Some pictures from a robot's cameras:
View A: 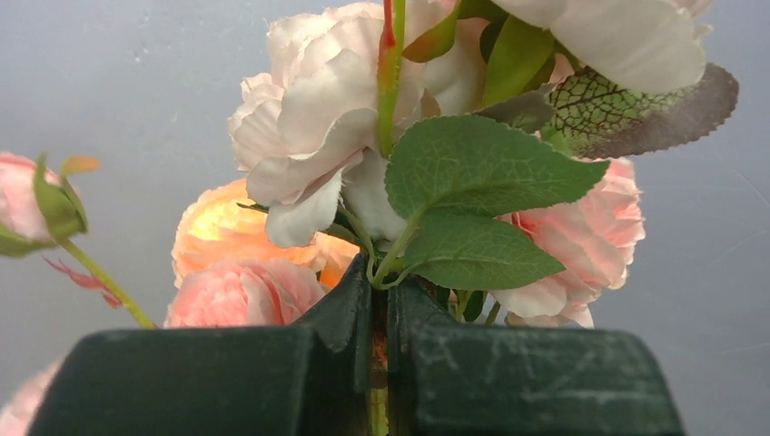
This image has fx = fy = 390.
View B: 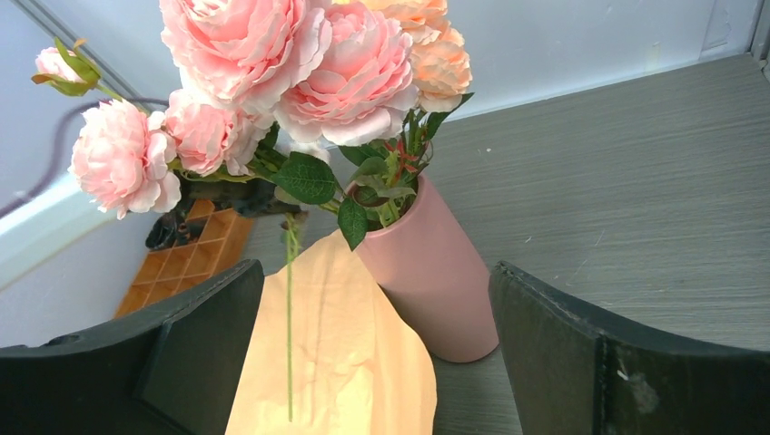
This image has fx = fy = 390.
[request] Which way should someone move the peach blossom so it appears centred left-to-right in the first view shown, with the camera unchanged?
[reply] Right
